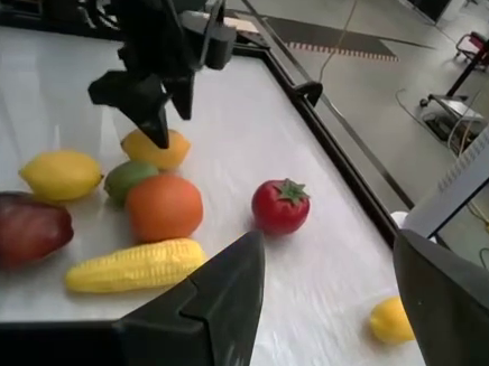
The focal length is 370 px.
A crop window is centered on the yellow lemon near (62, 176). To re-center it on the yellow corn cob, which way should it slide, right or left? right
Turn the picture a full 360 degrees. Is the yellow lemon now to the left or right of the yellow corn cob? left
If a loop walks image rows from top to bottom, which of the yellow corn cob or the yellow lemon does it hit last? the yellow corn cob
